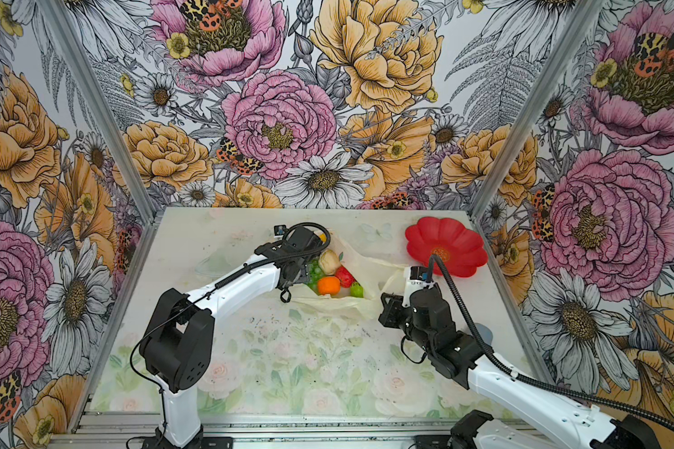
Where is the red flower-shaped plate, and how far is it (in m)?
(459, 249), 1.137 m
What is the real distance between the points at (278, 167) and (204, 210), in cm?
33.8
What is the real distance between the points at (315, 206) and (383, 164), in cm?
28.9
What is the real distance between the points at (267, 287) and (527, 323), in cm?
84.3
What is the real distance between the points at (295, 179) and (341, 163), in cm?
16.7
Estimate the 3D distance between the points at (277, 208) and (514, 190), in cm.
77.9
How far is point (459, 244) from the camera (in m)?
1.14
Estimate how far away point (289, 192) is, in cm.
120.9
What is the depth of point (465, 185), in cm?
120.1
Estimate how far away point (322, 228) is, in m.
0.80
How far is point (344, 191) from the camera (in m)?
1.21
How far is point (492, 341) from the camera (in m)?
0.91
